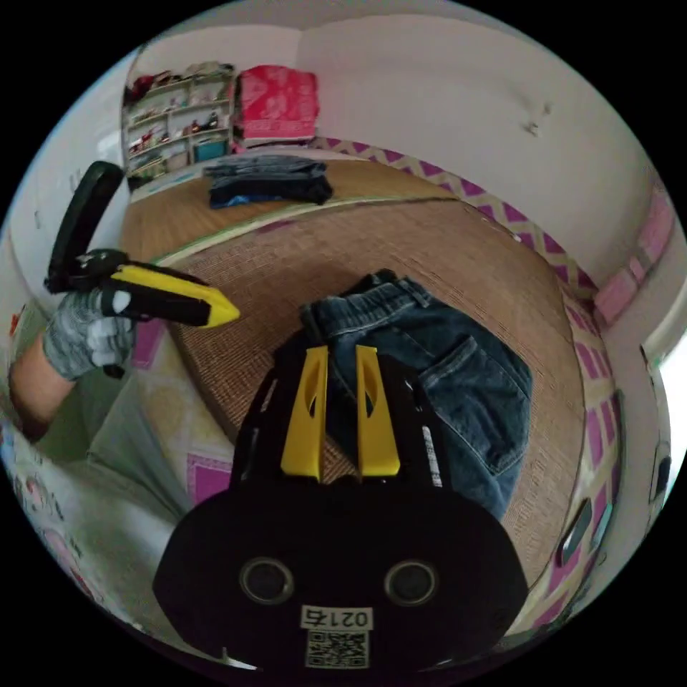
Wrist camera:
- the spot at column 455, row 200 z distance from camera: 1322 millimeters
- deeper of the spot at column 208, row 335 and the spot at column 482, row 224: The spot at column 482, row 224
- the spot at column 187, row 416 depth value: 230 millimeters
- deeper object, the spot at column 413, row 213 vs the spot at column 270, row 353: The spot at column 413, row 213
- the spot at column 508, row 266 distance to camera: 730 millimeters
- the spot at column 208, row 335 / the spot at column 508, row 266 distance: 1144 millimeters
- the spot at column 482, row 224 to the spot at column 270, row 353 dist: 1600 millimeters
